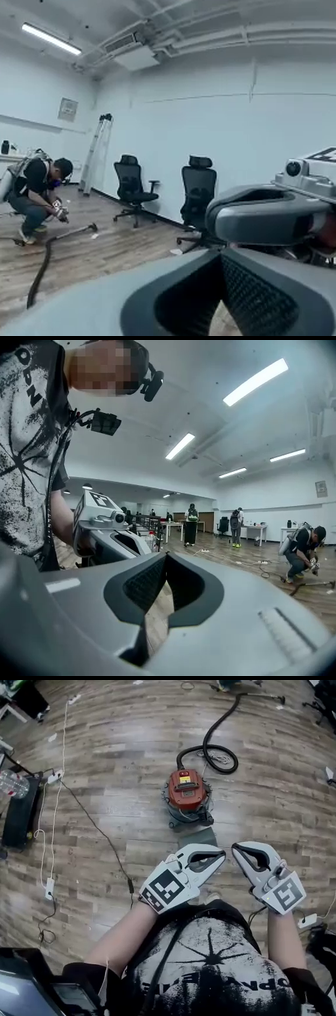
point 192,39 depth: 2.2 m.
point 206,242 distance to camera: 2.1 m.
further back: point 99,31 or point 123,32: Point 99,31.
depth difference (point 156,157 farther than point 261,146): 1.2 m.
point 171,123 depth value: 3.1 m.
